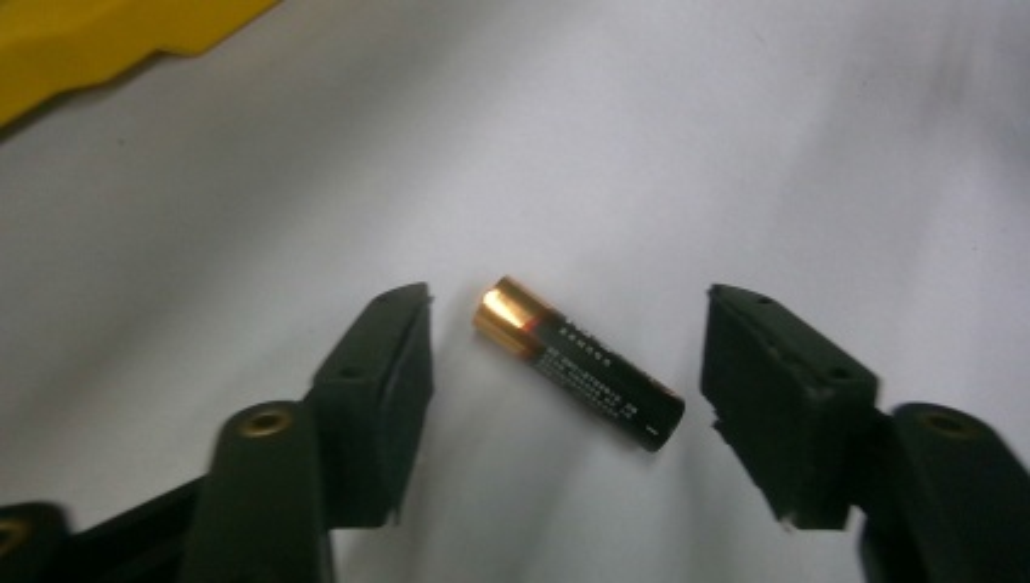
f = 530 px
Q1. Can you estimate how wide the battery actually is?
A1. About 13 millimeters

Q2. real length of the battery?
A2. About 49 millimeters

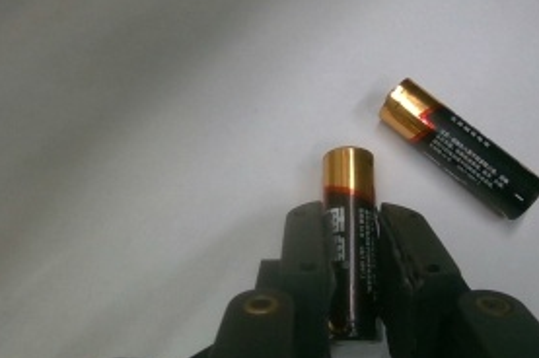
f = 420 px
Q3. Can you estimate how wide the AA battery at (x=448, y=141) actually is?
A3. About 14 millimeters

Q4. real length of the AA battery at (x=448, y=141)?
A4. About 49 millimeters

